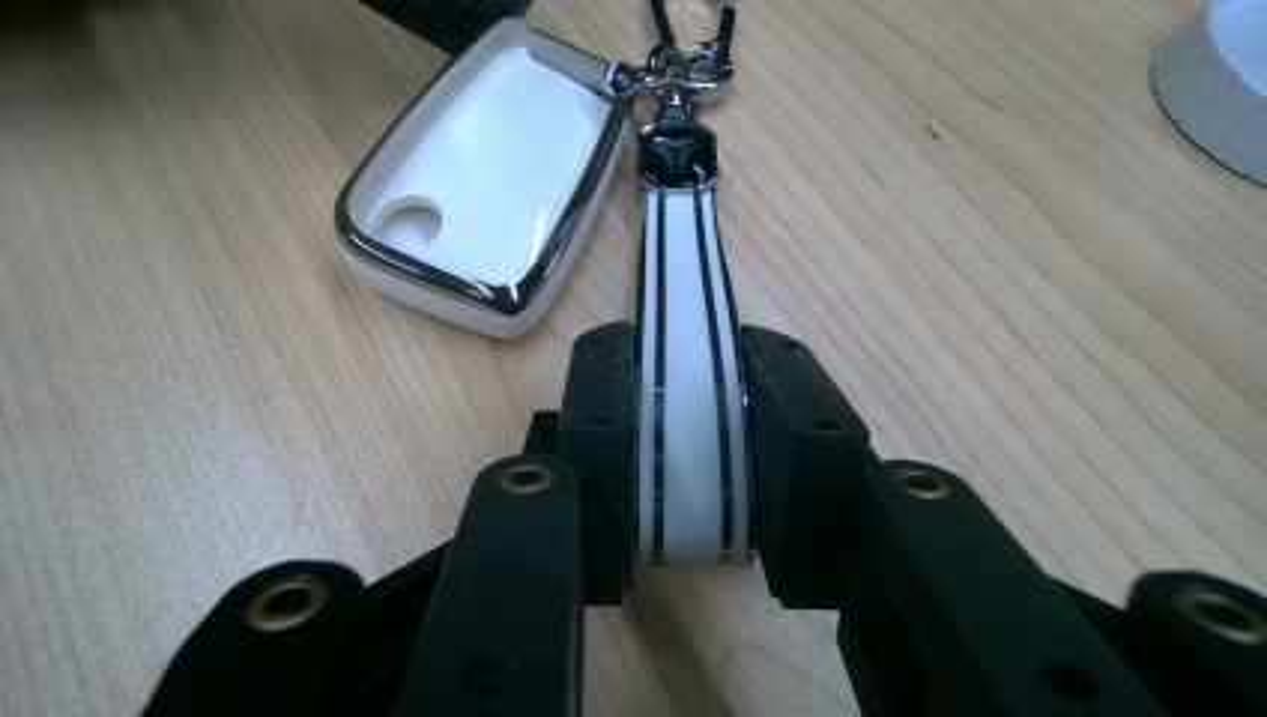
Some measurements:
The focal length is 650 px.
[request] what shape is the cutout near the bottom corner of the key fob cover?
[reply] it's a round hole.
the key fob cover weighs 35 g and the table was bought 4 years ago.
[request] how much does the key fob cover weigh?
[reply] the key fob cover weighs 35 g.
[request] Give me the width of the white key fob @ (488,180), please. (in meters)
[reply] 0.040
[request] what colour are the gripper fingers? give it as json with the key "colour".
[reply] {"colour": "black"}
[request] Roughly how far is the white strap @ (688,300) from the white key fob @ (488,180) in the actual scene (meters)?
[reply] 0.048
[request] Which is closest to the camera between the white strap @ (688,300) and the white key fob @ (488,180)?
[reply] white strap
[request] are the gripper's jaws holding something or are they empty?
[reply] holding something
